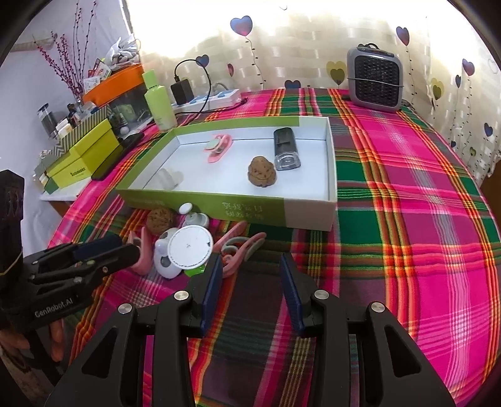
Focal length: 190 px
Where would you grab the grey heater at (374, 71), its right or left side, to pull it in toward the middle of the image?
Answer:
Left
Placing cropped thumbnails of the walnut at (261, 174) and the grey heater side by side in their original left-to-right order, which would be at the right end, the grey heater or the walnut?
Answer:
The grey heater
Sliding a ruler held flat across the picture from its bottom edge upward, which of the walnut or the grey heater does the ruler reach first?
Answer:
The walnut
